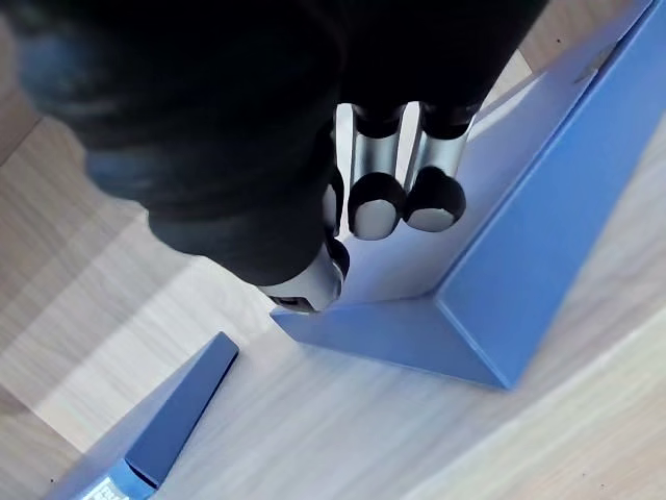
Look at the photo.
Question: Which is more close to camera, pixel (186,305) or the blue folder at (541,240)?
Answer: the blue folder at (541,240)

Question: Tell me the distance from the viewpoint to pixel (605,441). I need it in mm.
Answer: 89 millimeters

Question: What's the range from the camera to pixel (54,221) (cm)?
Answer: 37.3 centimeters

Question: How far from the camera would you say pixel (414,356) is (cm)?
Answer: 13.9 centimeters

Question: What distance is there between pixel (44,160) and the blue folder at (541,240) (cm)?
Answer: 48.2 centimeters

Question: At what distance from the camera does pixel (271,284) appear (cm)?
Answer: 8.7 centimeters

